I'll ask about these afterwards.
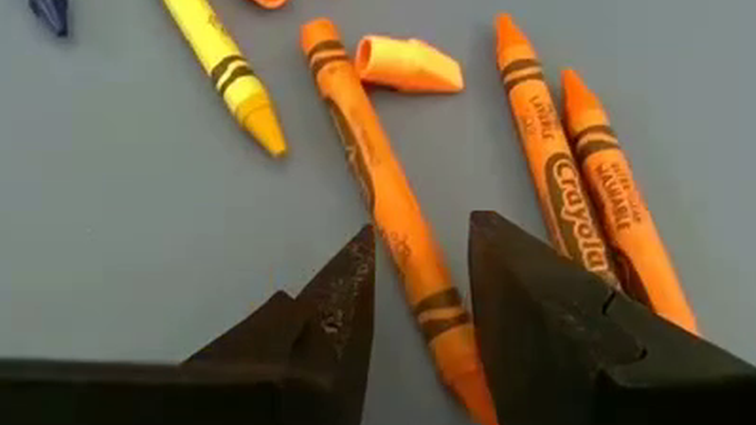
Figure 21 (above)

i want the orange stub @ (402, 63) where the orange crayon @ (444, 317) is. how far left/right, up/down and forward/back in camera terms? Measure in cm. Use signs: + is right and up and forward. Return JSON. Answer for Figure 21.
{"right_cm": 0, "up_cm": -5, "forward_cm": -3}
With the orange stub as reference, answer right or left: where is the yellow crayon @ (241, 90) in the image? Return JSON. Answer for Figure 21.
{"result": "left"}
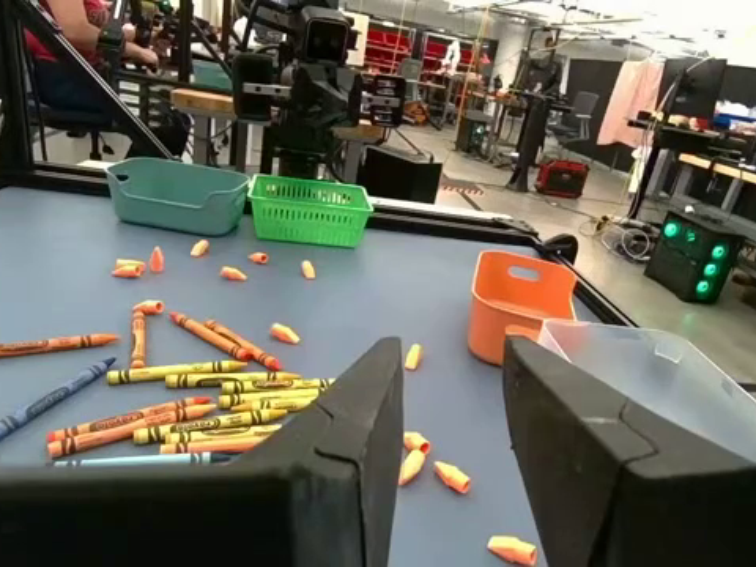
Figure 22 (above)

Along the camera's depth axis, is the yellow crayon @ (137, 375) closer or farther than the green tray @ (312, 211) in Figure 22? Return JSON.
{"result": "closer"}
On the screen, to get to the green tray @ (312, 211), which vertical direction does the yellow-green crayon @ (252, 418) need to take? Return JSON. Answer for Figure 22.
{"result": "up"}
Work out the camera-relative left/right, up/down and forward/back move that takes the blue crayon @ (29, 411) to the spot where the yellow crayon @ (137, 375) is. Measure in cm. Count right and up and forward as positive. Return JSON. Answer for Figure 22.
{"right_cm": 4, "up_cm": 1, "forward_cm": 4}
